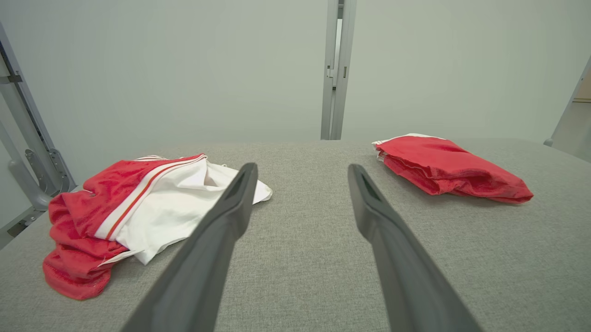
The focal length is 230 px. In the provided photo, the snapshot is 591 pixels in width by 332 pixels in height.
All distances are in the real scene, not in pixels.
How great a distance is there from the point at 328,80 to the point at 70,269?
73.9cm

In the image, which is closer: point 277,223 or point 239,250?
point 239,250

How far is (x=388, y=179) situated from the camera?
0.36 meters

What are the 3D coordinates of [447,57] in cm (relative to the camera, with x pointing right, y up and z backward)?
(50.6, 33.7, -74.1)

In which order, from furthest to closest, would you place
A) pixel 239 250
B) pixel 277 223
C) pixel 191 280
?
pixel 277 223 → pixel 239 250 → pixel 191 280

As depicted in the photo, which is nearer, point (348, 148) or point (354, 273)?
point (354, 273)

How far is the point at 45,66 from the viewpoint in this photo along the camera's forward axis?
0.66 meters

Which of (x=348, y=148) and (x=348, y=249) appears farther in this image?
(x=348, y=148)

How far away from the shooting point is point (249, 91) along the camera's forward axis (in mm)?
751

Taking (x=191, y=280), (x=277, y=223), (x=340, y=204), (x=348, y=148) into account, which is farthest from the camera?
(x=348, y=148)

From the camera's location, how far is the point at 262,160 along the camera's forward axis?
420mm

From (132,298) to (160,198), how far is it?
0.11m

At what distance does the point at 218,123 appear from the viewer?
0.79m

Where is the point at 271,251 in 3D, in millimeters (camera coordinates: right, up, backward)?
(-26, -102, -244)

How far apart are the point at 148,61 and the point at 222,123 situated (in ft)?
0.94

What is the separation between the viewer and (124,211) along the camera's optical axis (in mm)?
249

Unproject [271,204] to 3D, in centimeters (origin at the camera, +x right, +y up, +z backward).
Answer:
(-3.3, -6.3, -30.7)

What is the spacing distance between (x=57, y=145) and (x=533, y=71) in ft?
5.75

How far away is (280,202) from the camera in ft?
1.02

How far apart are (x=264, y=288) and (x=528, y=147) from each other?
2.193 feet

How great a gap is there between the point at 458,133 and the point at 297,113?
63.8cm

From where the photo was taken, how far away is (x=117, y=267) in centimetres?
22.5

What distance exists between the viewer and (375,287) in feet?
0.70
